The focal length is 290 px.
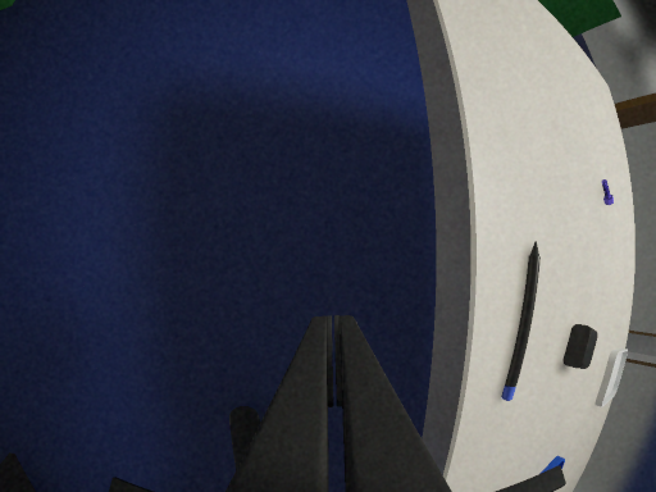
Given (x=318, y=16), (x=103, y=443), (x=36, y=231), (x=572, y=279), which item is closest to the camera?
(x=572, y=279)

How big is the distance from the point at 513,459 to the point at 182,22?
3.902 feet

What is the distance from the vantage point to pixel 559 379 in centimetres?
17.7

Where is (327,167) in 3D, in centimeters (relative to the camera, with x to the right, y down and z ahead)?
(-0.2, -22.9, 81.3)

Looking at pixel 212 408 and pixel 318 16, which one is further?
pixel 318 16

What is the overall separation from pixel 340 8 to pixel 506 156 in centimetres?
110.6

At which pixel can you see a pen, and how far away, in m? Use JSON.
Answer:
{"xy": [523, 324], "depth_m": 0.138}

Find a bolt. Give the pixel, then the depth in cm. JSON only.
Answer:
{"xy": [606, 196], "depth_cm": 21.7}

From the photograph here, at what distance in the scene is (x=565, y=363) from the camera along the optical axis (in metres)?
0.172

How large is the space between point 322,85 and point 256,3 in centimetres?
41.3

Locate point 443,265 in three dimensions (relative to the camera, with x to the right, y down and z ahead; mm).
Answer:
(63, 11, 146)

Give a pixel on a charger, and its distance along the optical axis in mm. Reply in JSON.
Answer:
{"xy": [581, 346], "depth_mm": 164}

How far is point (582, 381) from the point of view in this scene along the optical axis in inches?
8.20

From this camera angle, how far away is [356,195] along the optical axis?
0.846 meters

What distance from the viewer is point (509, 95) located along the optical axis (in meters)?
0.146

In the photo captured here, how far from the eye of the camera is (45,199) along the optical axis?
514 mm

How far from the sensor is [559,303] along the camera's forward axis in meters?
0.166

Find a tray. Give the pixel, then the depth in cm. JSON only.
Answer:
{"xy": [607, 376], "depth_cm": 24.9}

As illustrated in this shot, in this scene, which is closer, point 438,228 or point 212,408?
point 438,228

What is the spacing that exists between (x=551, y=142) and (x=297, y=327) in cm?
73.3

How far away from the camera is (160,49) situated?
0.623 metres
